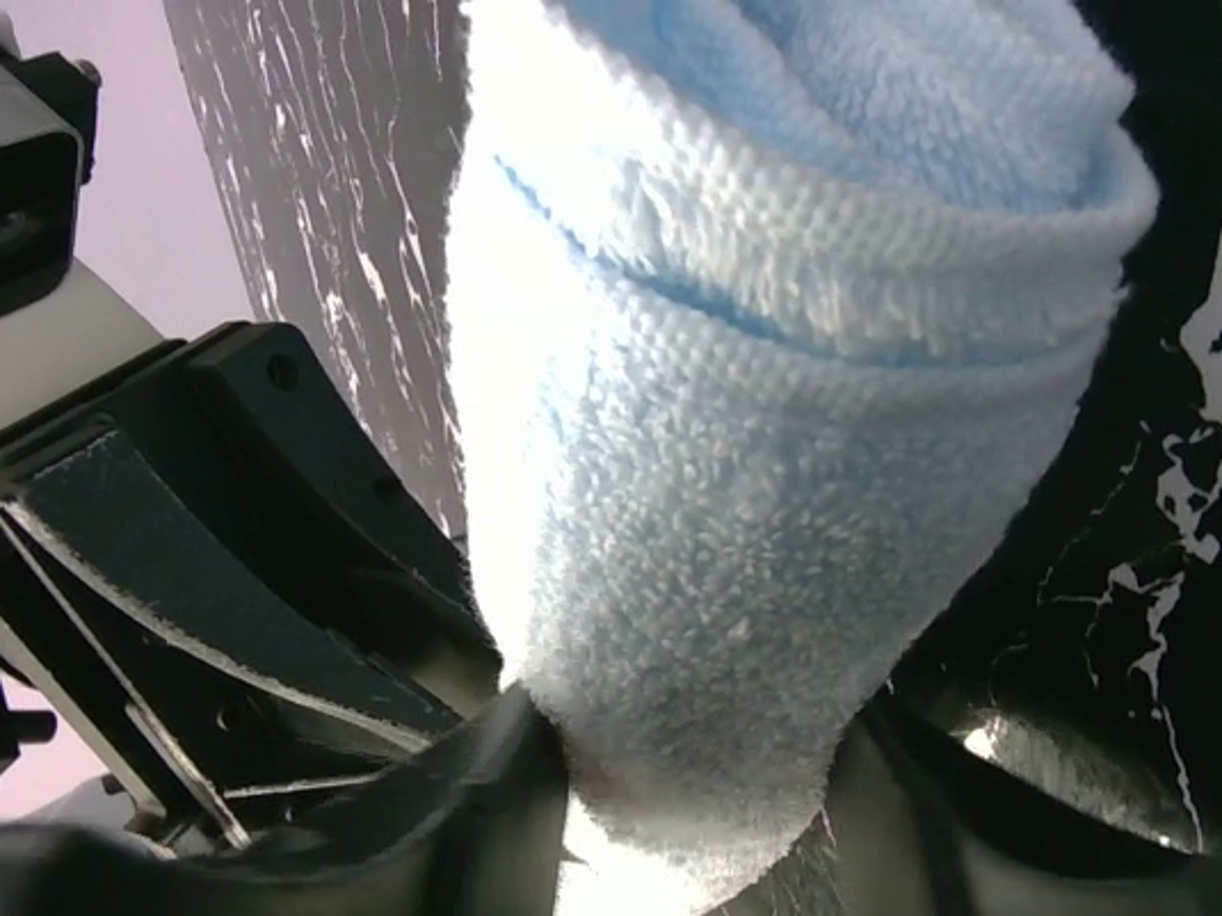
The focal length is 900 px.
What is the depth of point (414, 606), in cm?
18.8
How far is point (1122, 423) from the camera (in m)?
0.101
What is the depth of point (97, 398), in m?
0.170
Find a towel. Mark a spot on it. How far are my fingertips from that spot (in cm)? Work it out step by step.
Where the fingertips would meet: pixel (697, 675), depth ≈ 14.9 cm
Towel: pixel (782, 252), depth ≈ 6.7 cm
Forward = object depth - fingertip depth = 6.7 - 14.9 = -8.2 cm
Right of the fingertips ≈ 0.7 cm
Down from the fingertips ≈ -4.2 cm
Straight-line distance = √(forward² + right² + down²) = √((-8.2)² + 0.7² + (-4.2)²) = 9.2 cm
